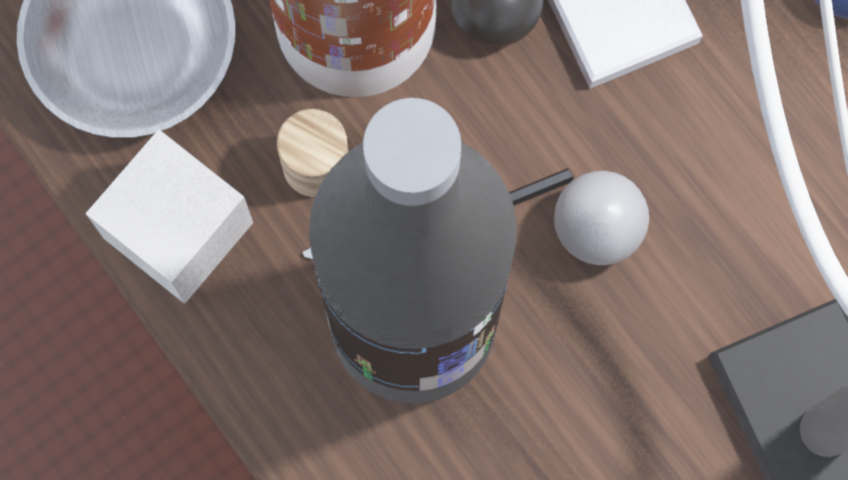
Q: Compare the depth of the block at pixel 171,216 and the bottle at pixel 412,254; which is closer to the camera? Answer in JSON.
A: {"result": "bottle"}
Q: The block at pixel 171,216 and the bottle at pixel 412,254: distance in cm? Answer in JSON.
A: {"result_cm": 21.7}
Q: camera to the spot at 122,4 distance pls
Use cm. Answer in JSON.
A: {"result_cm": 90.9}
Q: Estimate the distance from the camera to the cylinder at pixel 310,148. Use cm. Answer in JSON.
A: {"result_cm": 85.7}
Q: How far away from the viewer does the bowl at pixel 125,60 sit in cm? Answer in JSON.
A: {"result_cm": 90.3}
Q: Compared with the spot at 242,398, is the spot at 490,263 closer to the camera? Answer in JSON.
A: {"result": true}
